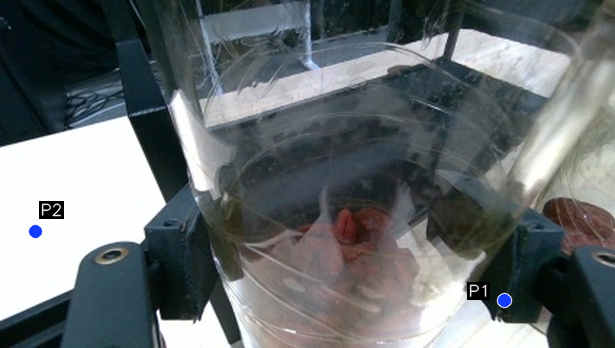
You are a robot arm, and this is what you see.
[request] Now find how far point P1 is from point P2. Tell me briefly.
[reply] Roughly 31 cm in a straight line.
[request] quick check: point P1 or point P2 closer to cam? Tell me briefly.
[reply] That would be point P1.
